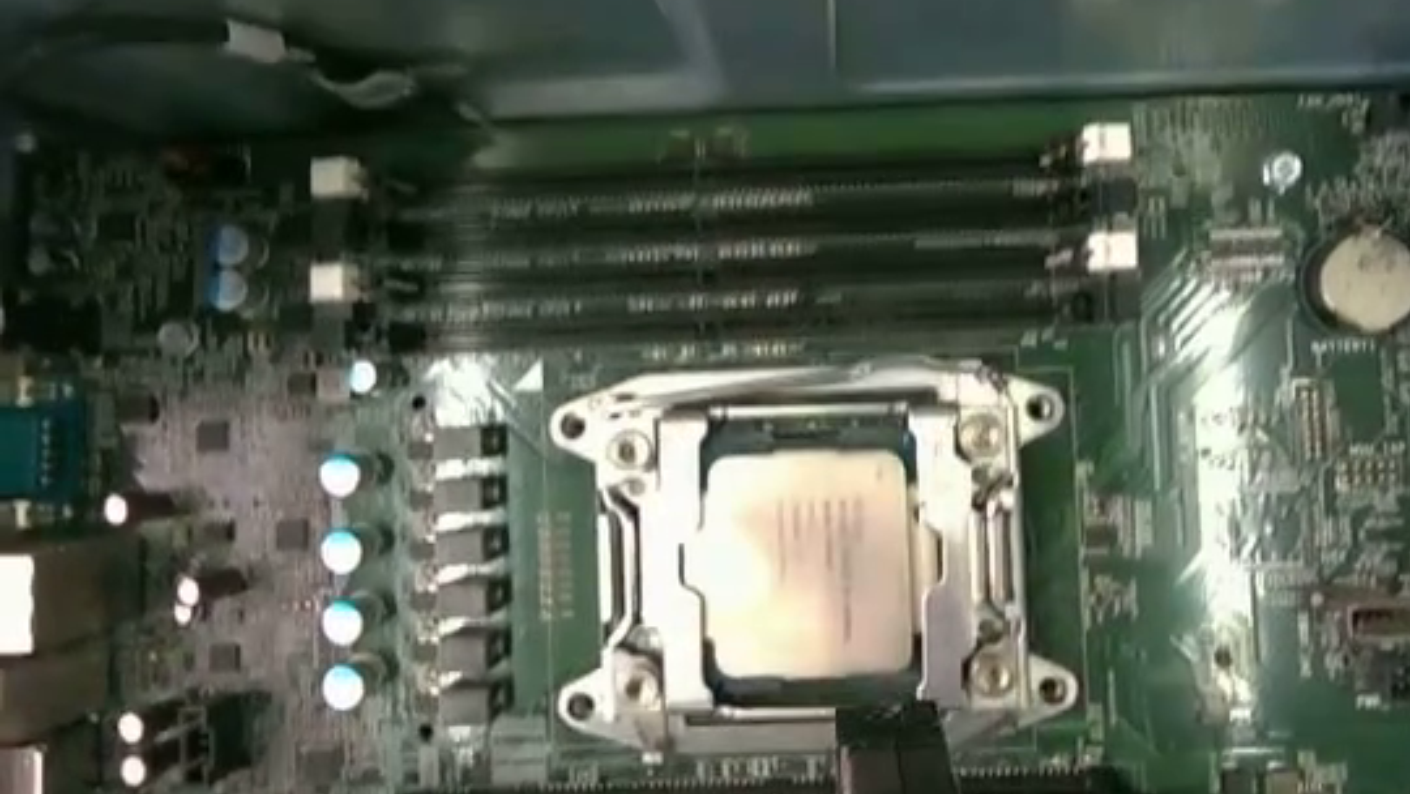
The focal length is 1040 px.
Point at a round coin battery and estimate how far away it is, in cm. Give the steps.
Pixel: (1356, 275)
Endpoints: (1326, 242), (1403, 320)
Size in the image = √((1403 - 1326)² + (320 - 242)²) = 110 px
Real size ≈ 2.1 cm
Distance from the camera = focal length × real size / size in the image = 1040 × 2.1 / 110 = 19.9 cm
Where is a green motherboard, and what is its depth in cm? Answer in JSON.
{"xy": [1278, 466], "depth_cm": 20.8}
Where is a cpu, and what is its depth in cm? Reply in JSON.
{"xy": [813, 583], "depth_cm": 20.0}
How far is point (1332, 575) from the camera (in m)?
0.207
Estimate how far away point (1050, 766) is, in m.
0.204
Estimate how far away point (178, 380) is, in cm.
21.2
